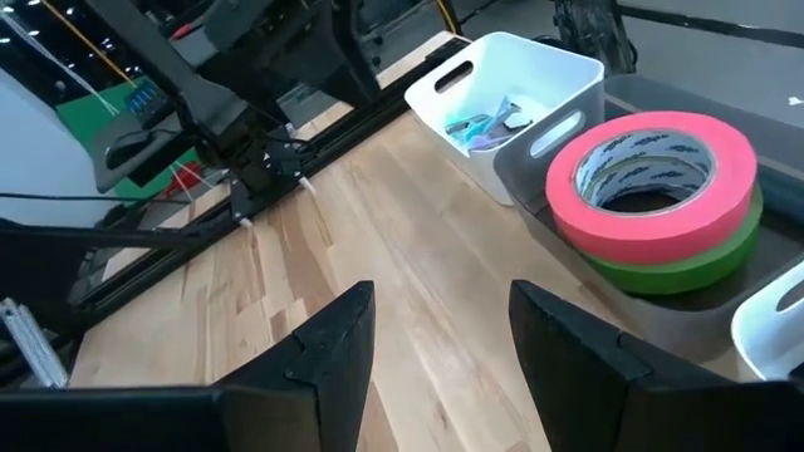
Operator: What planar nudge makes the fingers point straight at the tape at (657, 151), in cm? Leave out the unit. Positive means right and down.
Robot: +16.8, -0.5
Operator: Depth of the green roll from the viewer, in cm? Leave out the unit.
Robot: 24.1
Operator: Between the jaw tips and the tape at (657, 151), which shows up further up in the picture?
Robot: the tape at (657, 151)
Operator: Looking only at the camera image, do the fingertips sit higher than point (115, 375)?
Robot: yes
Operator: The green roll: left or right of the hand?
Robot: right
